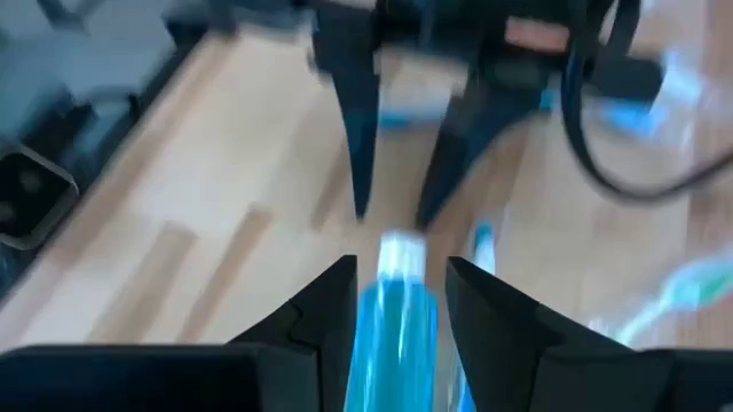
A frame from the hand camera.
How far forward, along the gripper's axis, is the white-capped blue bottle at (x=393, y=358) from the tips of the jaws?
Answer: Approximately 2.7 cm.
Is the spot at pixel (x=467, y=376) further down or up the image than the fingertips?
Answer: Down.
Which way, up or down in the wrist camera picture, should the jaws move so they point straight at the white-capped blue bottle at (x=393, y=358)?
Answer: Down.
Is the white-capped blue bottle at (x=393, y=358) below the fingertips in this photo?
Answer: Yes.
